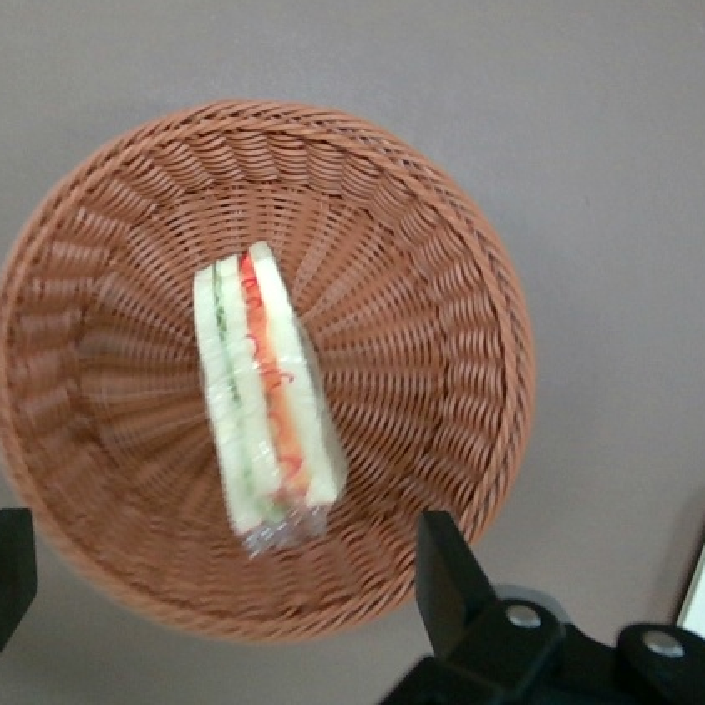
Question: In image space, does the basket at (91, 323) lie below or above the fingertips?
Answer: In the picture, the basket at (91, 323) is above the fingertips.

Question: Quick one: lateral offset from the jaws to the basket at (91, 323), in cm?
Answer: For the basket at (91, 323): 9.8 centimeters left.

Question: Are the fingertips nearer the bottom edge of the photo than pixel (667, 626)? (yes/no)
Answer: No.

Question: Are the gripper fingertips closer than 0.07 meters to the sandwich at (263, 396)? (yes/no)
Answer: no

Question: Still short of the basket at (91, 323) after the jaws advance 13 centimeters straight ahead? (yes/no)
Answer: yes

